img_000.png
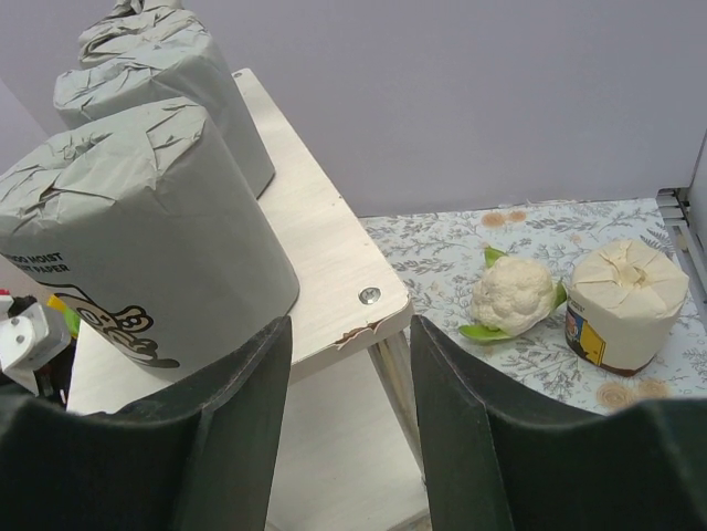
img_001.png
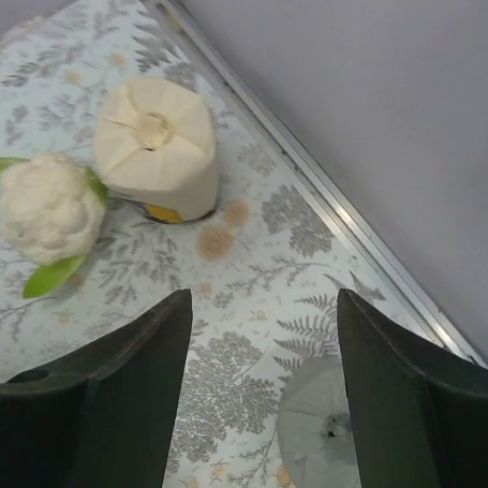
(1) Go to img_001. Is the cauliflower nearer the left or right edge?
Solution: Left
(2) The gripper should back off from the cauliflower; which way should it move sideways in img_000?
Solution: Left
